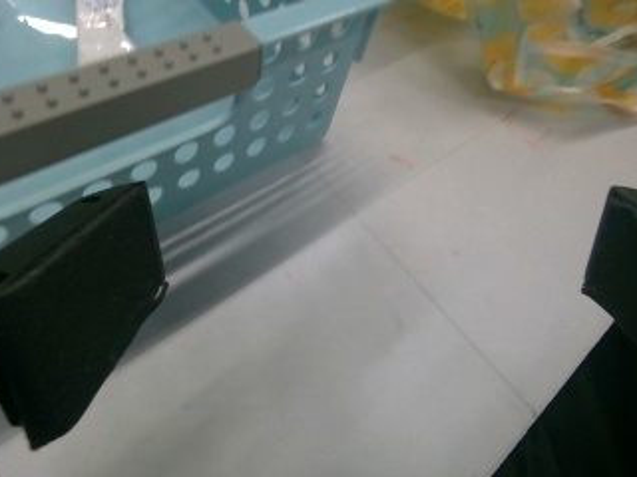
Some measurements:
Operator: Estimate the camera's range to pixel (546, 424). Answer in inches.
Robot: roughly 6.3 inches
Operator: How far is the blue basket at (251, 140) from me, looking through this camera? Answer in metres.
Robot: roughly 0.166 metres
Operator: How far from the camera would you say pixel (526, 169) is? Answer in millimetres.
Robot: roughly 221 millimetres
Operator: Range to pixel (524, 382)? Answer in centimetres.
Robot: roughly 16.4 centimetres
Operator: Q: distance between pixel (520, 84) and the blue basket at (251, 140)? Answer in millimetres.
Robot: roughly 162 millimetres
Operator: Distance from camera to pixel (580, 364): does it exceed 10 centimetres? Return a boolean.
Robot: true
